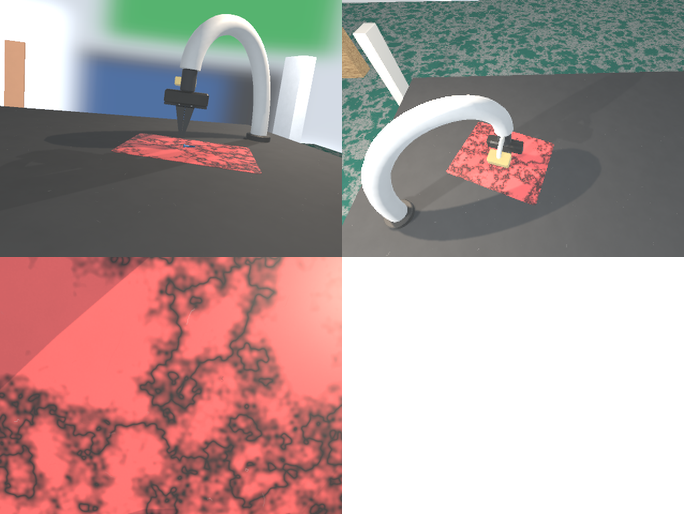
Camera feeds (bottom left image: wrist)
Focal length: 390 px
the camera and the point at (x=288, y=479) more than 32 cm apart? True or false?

False

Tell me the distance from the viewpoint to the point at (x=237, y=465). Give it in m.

0.18 m from the camera.

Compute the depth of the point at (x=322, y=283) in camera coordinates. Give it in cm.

About 16 cm.

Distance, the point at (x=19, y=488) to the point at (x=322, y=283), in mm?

162 mm

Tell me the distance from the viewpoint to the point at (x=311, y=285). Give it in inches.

Maybe 6 in.

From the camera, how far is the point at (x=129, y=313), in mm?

Around 168 mm.

